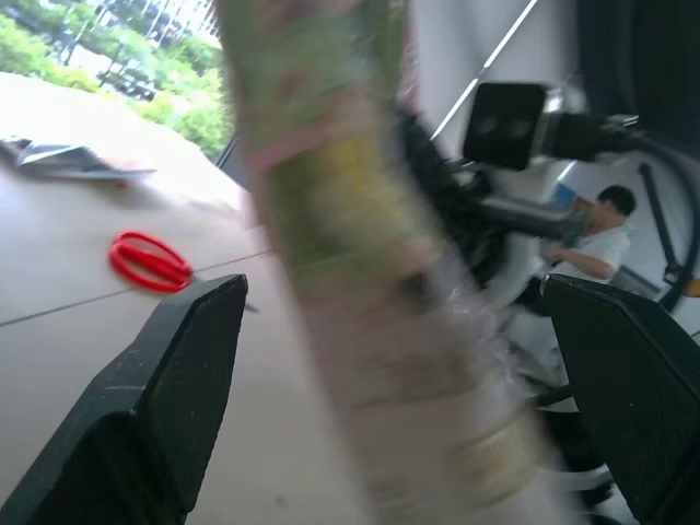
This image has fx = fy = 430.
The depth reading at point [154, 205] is 546 mm.
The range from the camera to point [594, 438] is 81 mm.
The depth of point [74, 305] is 320 mm.
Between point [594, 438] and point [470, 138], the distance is 166 mm.
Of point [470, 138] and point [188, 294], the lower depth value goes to point [188, 294].
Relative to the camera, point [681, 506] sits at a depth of 64 mm.
